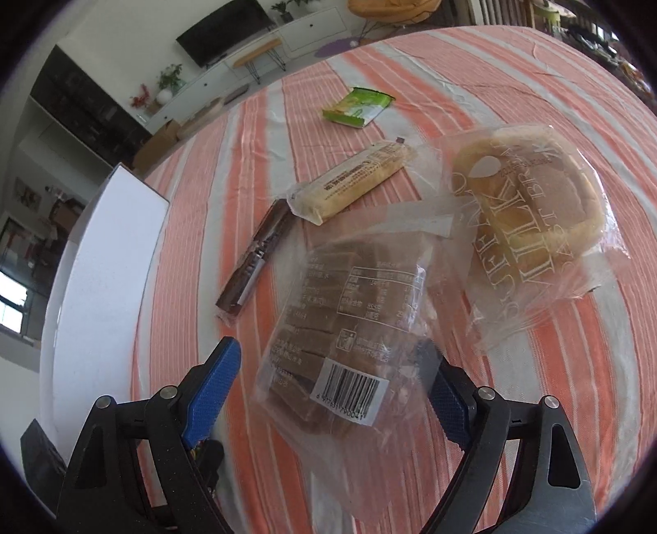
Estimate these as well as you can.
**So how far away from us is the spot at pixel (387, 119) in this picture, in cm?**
19.5 centimeters

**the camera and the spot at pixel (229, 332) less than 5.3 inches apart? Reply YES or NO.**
NO

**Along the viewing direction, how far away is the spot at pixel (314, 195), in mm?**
159 millimeters

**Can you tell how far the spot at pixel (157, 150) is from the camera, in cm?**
202.2 centimeters

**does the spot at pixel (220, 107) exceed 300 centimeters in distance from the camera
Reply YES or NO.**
NO

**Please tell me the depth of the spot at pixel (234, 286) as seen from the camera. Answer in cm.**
16.5 centimeters

